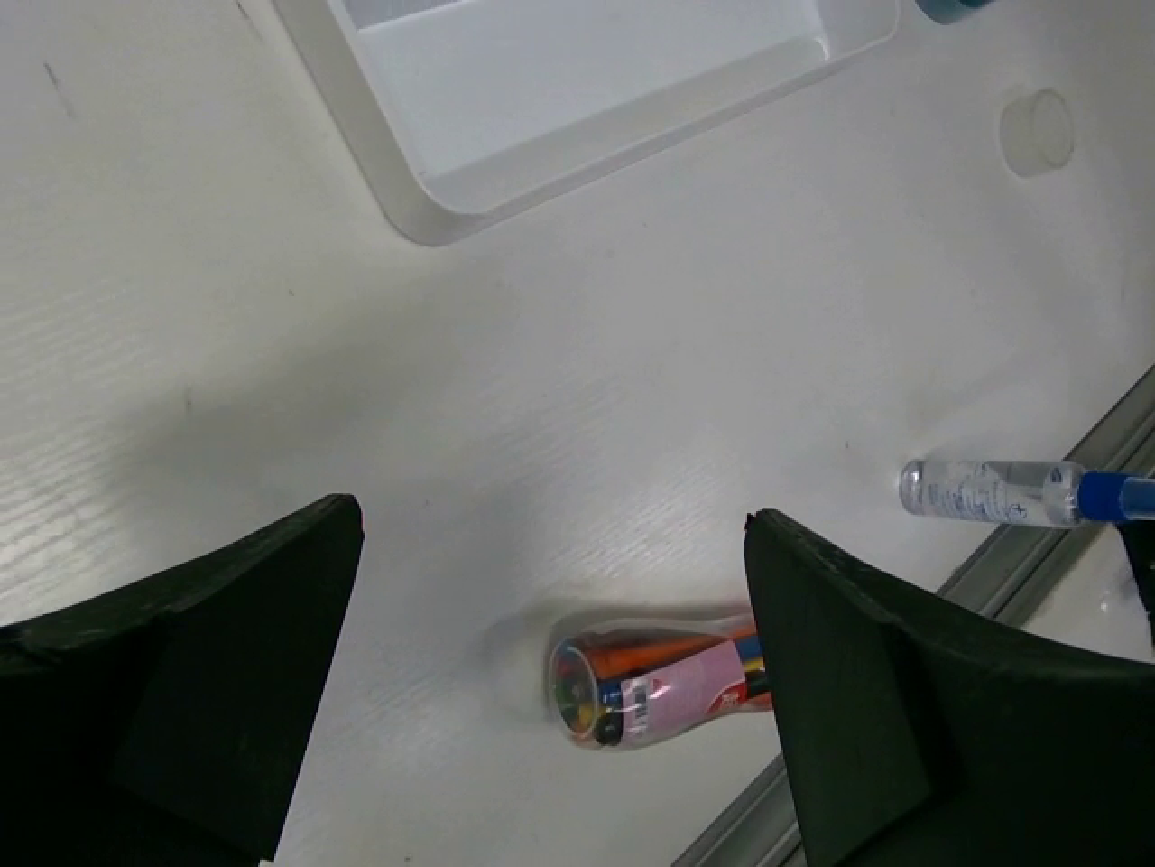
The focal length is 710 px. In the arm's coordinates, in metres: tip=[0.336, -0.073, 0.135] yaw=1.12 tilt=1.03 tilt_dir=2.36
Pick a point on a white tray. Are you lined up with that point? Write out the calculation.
White tray: at (475, 109)
Spot straight below the gripper: (398, 502)
Gap right in the picture ≈ 0.023 m
Gap up in the picture ≈ 0.154 m
Picture right, in the arm's axes = (cos(yaw), sin(yaw)) = (cos(1.12), sin(1.12)) = (0.436, 0.900)
Picture up, in the arm's axes = (-sin(yaw), cos(yaw)) = (-0.900, 0.436)
Move = gap right · picture right + gap up · picture up = 0.023 · (0.436, 0.900) + 0.154 · (-0.900, 0.436) = (-0.129, 0.088) m
Target = tip + move = (0.336, -0.073) + (-0.129, 0.088) = (0.207, 0.015) m
Distance to move = √((-0.129)² + 0.088²) = 0.156 m
Lined up (within 0.02 m)? 0.156 ≥ 0.02, so no
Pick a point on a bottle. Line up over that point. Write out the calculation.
Bottle: at (997, 492)
Spot straight below the gripper: (398, 502)
Gap right in the picture ≈ 0.281 m
Gap up in the picture ≈ 0.006 m
Picture right, in the arm's axes = (cos(yaw), sin(yaw)) = (cos(1.12), sin(1.12)) = (0.436, 0.900)
Picture up, in the arm's axes = (-sin(yaw), cos(yaw)) = (-0.900, 0.436)
Move = gap right · picture right + gap up · picture up = 0.281 · (0.436, 0.900) + 0.006 · (-0.900, 0.436) = (0.117, 0.256) m
Target = tip + move = (0.336, -0.073) + (0.117, 0.256) = (0.453, 0.183) m
Distance to move = √(0.117² + 0.256²) = 0.281 m
Lined up already (within 0.02 m)? 0.281 ≥ 0.02, so no
